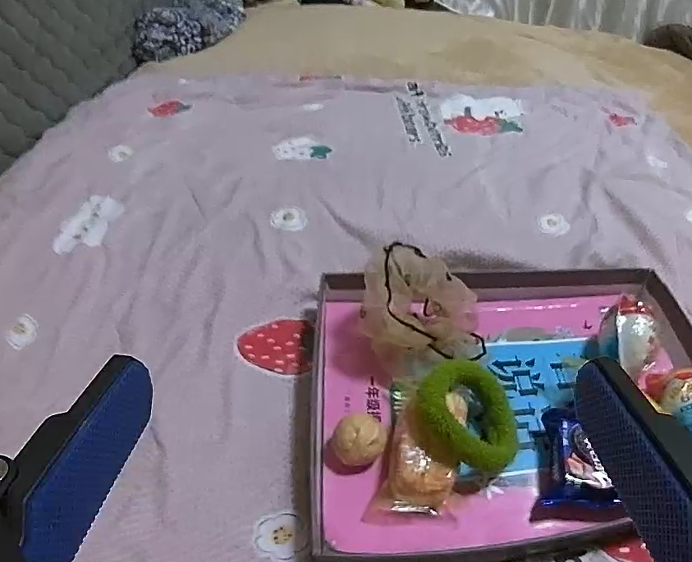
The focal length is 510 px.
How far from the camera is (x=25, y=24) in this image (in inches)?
24.34

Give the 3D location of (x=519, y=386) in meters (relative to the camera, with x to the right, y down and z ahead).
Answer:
(0.125, 0.080, 0.353)

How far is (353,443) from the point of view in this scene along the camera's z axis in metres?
0.295

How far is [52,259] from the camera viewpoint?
0.428 metres

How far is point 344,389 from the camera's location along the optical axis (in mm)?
354

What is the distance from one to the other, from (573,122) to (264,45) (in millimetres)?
691

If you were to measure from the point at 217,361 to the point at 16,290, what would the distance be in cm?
21.1

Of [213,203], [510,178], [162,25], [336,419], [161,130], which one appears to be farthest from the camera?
[162,25]

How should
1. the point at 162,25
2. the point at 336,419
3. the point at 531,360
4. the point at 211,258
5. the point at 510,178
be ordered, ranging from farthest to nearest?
1. the point at 162,25
2. the point at 510,178
3. the point at 211,258
4. the point at 531,360
5. the point at 336,419

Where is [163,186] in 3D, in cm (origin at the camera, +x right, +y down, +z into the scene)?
(-20.2, -10.0, 52.8)

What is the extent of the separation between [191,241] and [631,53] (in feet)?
4.372

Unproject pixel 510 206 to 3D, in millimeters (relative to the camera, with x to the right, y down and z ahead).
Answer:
(174, -77, 515)

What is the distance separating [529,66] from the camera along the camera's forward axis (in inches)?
38.02

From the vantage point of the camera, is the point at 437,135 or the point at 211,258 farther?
the point at 437,135

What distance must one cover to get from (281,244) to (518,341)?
0.742 ft

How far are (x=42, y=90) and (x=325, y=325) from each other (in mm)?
664

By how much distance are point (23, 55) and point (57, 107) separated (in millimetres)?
121

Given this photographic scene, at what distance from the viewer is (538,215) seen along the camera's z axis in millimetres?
505

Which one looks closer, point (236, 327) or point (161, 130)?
point (236, 327)

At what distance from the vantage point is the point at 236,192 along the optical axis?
52.4 centimetres

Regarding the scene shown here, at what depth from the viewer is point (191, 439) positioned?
1.032 feet

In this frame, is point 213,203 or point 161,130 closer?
point 213,203

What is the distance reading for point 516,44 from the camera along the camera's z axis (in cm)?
111.7
